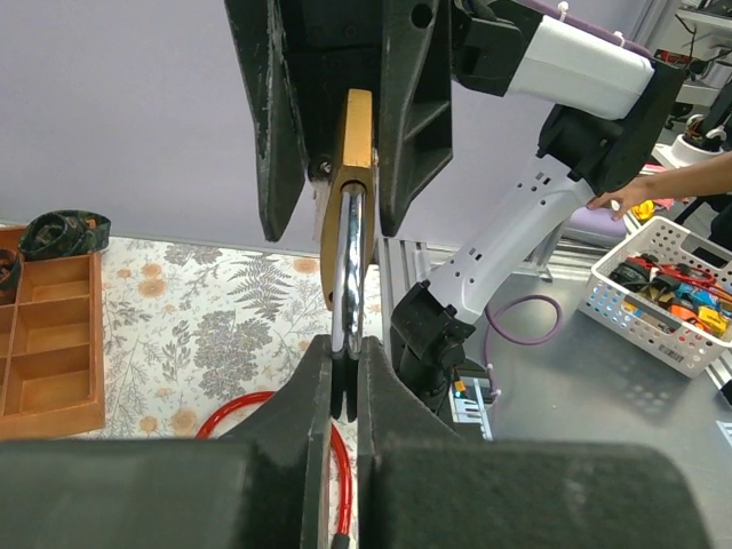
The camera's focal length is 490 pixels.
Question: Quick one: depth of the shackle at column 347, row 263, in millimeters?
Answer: around 138 mm

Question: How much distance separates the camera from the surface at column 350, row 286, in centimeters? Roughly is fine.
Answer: around 14 cm

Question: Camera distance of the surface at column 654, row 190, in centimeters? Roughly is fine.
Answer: around 96 cm

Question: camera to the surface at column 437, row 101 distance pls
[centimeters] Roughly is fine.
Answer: around 21 cm

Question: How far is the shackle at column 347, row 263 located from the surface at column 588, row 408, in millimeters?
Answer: around 645 mm

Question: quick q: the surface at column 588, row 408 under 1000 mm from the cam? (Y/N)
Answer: Y

